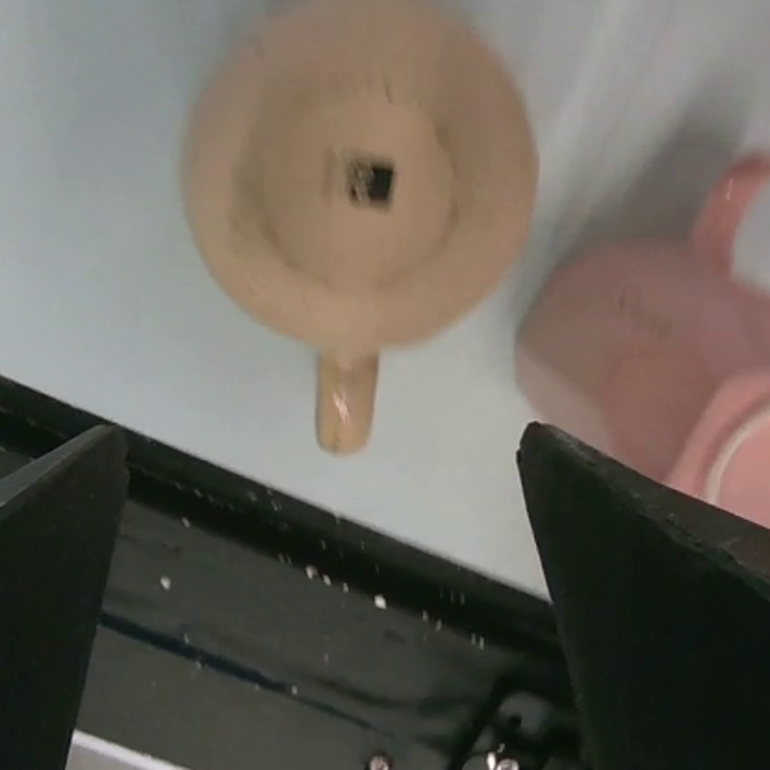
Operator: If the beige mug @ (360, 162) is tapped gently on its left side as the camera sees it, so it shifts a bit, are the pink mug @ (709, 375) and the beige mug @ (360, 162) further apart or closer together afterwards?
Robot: closer together
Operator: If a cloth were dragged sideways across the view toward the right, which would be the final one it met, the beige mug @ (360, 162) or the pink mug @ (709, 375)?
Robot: the pink mug
